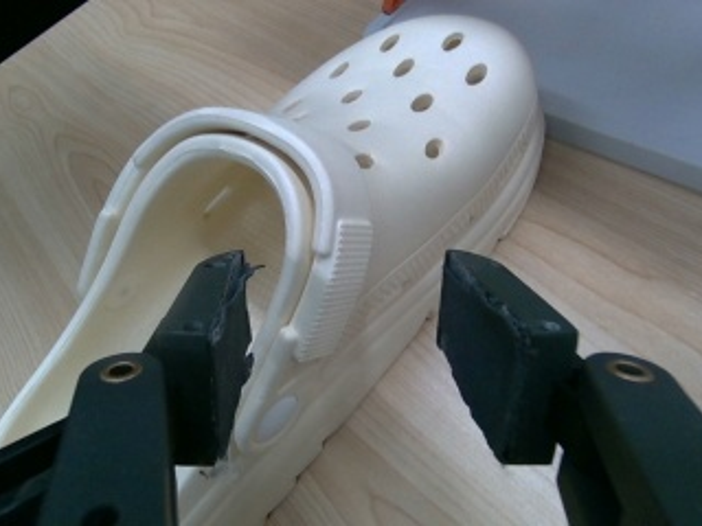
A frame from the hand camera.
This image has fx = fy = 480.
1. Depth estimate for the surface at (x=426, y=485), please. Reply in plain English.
The surface at (x=426, y=485) is at a depth of 164mm.
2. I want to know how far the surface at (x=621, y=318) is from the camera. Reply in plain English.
Relative to the camera, the surface at (x=621, y=318) sits at a depth of 180mm.
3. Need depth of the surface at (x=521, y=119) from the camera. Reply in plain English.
As far as I can tell, the surface at (x=521, y=119) is 172mm from the camera.
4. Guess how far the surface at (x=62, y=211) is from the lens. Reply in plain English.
In camera coordinates, the surface at (x=62, y=211) has a depth of 269mm.
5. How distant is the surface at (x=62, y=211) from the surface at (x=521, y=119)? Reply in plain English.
As the crow flies, the surface at (x=521, y=119) to the surface at (x=62, y=211) is 251mm.
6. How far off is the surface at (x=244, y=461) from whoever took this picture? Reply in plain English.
The camera is separated from the surface at (x=244, y=461) by 137mm.
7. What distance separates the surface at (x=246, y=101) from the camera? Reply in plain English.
The distance from the camera to the surface at (x=246, y=101) comes out to 284mm.
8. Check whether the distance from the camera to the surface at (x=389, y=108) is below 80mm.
No
